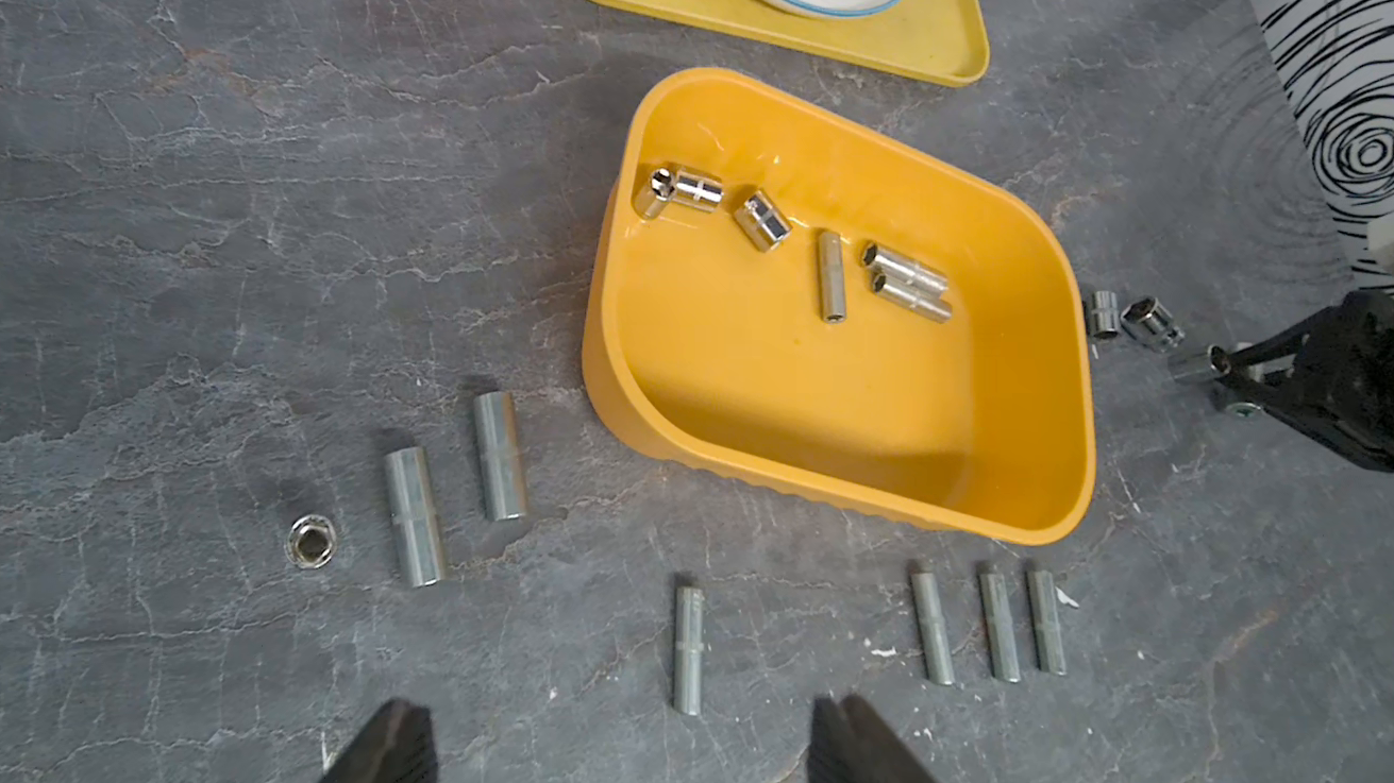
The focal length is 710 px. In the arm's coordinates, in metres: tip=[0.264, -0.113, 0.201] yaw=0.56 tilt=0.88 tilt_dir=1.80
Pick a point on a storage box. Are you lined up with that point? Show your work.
Storage box: at (820, 420)
Going straight down, the gripper lands at: (426, 649)
Error right in the image ≈ 0.180 m
Error up in the image ≈ 0.095 m
Image right, in the arm's axes = (cos(yaw), sin(yaw)) = (cos(0.56), sin(0.56)) = (0.847, 0.531)
Image up, in the arm's axes = (-sin(yaw), cos(yaw)) = (-0.531, 0.847)
Move = error right × image right + error up × image up = 0.180 × (0.847, 0.531) + 0.095 × (-0.531, 0.847) = (0.102, 0.176) m
Target = tip + move = (0.264, -0.113) + (0.102, 0.176) = (0.366, 0.063) m
Length of the move = √(0.102² + 0.176²) = 0.203 m
Lined up (within 0.02 m)? 0.203 ≥ 0.02, so no
